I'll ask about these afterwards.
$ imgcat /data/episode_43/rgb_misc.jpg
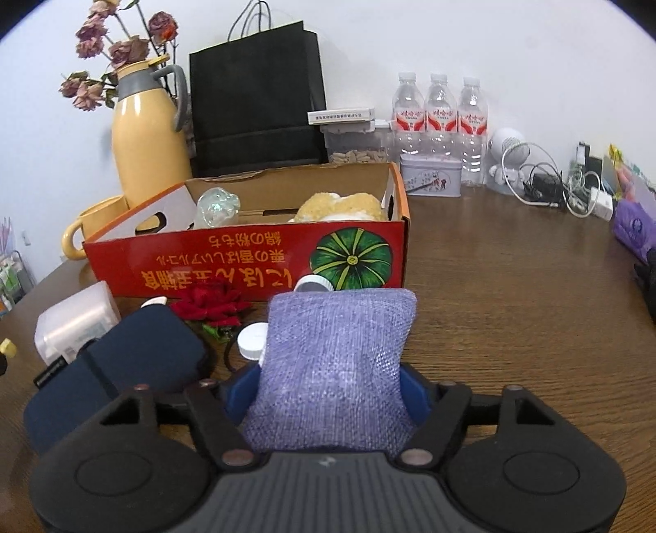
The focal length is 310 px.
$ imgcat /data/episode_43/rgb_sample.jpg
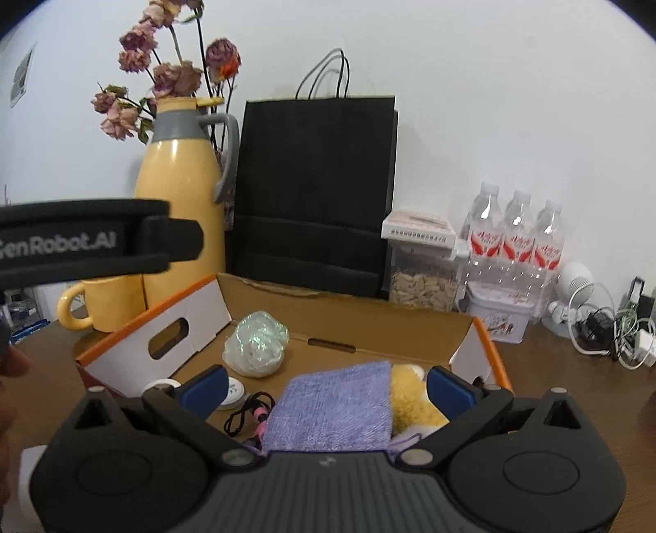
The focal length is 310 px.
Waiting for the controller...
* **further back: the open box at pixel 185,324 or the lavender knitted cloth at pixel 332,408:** The open box.
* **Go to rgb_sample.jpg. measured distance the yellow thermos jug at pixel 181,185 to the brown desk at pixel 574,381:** 0.602 metres.
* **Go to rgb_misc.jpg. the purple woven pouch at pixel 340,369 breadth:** 0.063 metres.
